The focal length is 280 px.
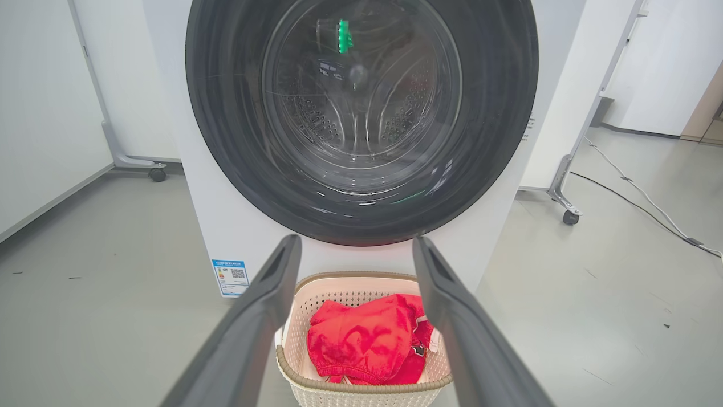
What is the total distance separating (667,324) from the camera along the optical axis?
0.660 metres

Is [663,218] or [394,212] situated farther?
[663,218]

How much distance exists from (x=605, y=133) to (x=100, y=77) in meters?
3.804

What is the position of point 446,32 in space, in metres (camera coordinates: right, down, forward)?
(0.113, -0.225, 0.371)

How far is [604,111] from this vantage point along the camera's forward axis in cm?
273.1

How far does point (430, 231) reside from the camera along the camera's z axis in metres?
0.480

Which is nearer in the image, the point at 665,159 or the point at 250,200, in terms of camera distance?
the point at 250,200

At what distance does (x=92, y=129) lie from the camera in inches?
37.46

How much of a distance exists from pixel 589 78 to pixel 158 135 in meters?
1.549

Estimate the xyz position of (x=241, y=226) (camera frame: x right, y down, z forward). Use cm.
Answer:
(-22.2, 4.4, 51.4)

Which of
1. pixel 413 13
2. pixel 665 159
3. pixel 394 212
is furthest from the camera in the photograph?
pixel 665 159

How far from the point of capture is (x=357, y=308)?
519 mm

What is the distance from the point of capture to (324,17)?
1.265 feet

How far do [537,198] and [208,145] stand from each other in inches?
53.00

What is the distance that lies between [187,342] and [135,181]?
2.956ft

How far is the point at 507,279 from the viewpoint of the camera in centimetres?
77.4

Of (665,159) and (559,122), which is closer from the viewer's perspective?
(559,122)

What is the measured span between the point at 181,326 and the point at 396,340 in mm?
455

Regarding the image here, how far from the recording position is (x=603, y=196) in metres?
1.346

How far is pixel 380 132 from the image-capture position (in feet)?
1.541

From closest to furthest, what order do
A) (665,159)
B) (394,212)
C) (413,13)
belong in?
1. (413,13)
2. (394,212)
3. (665,159)

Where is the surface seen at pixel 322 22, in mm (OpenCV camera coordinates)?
(-53, -249, 389)

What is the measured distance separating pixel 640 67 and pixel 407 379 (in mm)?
3588
